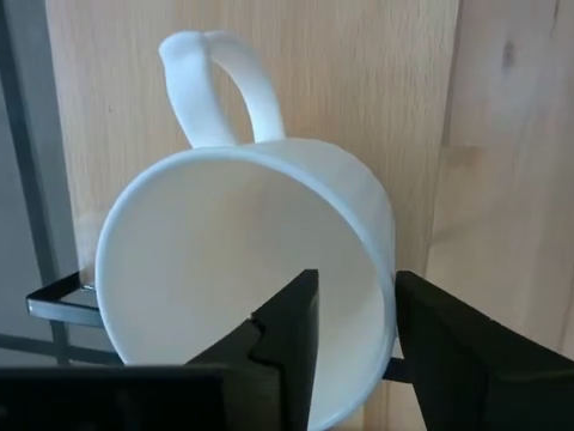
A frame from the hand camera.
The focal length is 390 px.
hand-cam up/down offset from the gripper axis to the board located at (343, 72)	Up: 58 mm.
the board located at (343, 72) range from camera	193 mm.
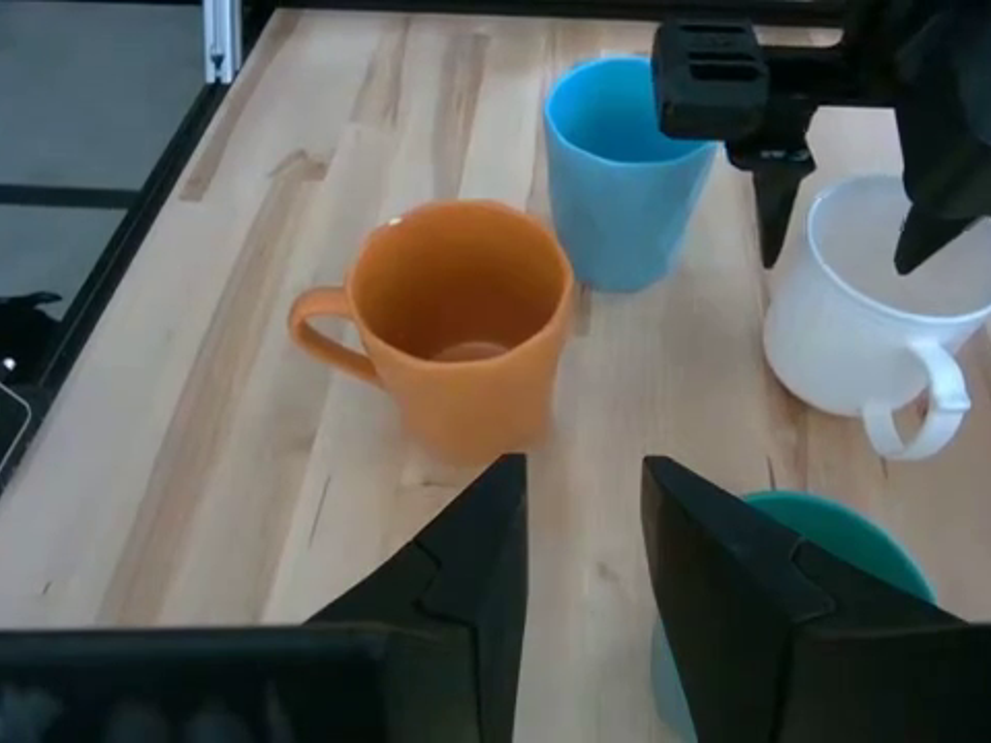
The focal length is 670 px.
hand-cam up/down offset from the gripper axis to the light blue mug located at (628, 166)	Up: 37 mm.
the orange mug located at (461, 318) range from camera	320 mm.
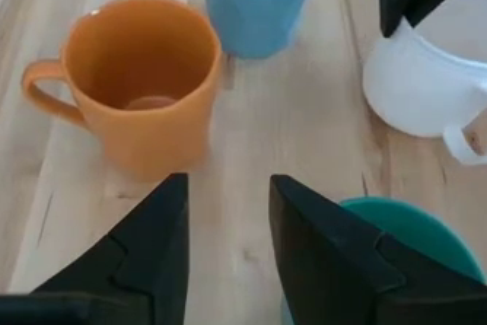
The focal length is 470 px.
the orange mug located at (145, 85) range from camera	326 mm.
